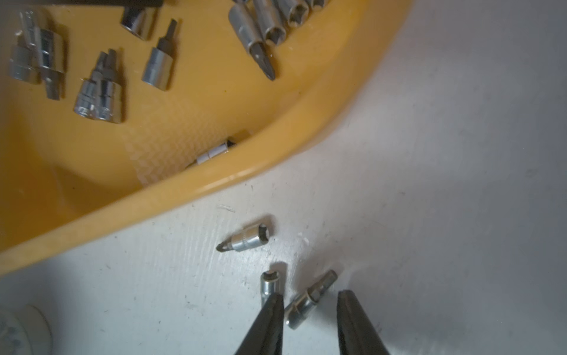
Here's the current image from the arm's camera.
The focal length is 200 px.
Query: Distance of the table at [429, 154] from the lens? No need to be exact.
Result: Estimated at 0.09m.
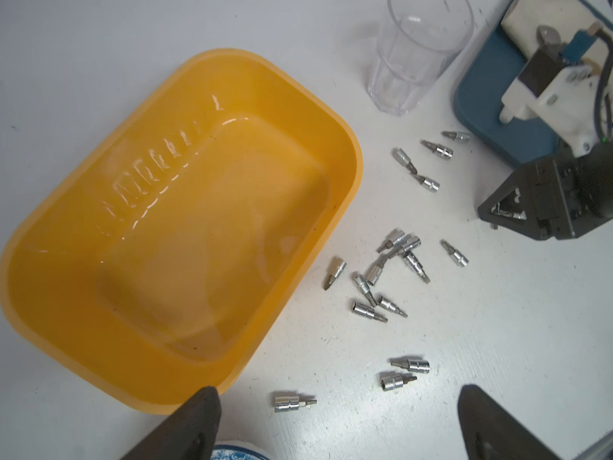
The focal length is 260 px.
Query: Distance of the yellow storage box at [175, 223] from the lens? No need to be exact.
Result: Estimated at 0.25m.
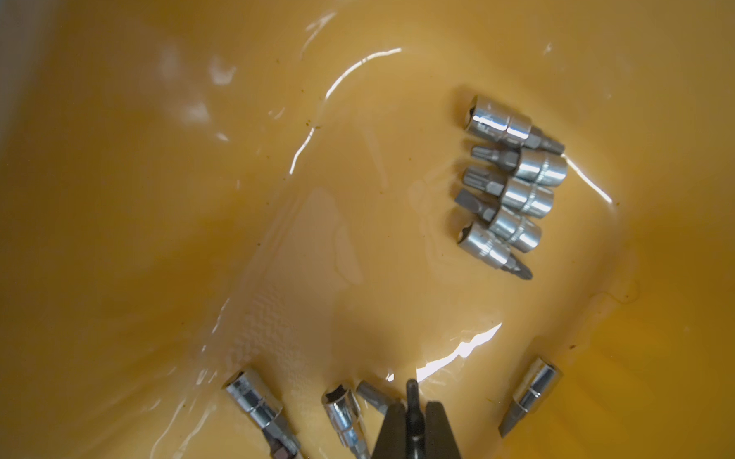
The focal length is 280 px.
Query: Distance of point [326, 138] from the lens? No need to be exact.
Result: Estimated at 0.10m.
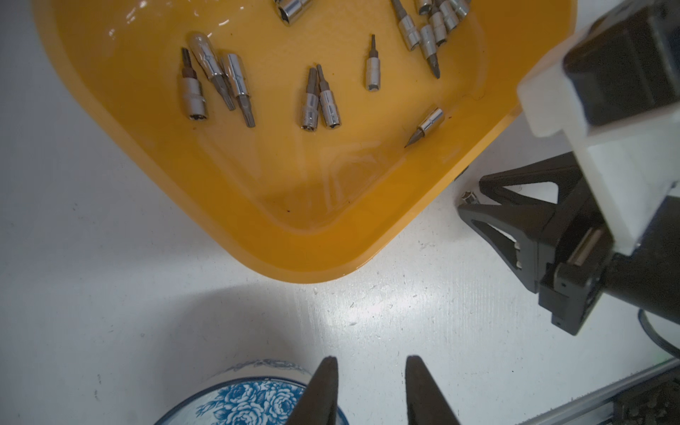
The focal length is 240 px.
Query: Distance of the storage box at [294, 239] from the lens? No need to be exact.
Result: Estimated at 0.16m.
